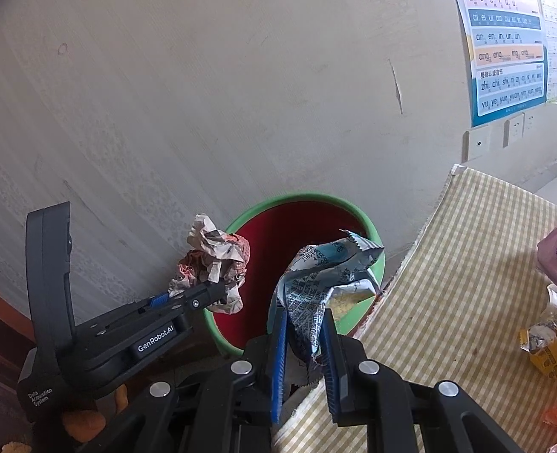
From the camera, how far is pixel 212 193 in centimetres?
45.7

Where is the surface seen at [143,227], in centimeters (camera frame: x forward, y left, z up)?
(46.5, 26.5, 0.4)

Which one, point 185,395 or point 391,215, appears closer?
point 185,395

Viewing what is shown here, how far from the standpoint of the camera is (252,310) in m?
0.424

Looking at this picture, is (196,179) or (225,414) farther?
(196,179)

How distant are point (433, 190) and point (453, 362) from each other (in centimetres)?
48.4

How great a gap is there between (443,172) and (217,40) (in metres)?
0.544

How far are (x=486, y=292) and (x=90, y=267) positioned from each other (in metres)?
0.719

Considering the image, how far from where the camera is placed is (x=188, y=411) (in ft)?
0.190

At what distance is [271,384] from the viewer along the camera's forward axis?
0.220ft

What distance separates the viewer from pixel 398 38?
32.0cm

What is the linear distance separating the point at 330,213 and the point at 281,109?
181mm

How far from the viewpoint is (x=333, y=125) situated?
41.7 centimetres

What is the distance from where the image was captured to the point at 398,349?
21.3 centimetres

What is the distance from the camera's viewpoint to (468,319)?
0.641 feet

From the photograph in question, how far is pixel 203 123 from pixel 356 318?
1.124 feet

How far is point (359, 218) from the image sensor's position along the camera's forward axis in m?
0.304

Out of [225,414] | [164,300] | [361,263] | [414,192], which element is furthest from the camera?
[414,192]

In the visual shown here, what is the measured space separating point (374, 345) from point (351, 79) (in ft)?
1.262

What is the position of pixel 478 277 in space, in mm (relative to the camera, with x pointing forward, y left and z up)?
(215, -211, -49)

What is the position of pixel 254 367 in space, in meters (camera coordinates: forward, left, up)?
(0.073, 0.008, -0.044)

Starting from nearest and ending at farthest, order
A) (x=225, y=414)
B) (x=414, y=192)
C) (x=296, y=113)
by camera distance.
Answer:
(x=225, y=414) → (x=296, y=113) → (x=414, y=192)

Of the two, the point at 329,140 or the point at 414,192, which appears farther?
the point at 414,192
